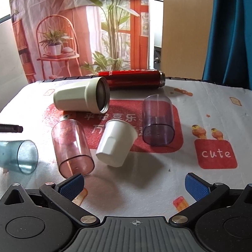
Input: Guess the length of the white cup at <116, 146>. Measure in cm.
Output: 8.0 cm.
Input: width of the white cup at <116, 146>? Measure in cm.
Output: 5.4 cm.
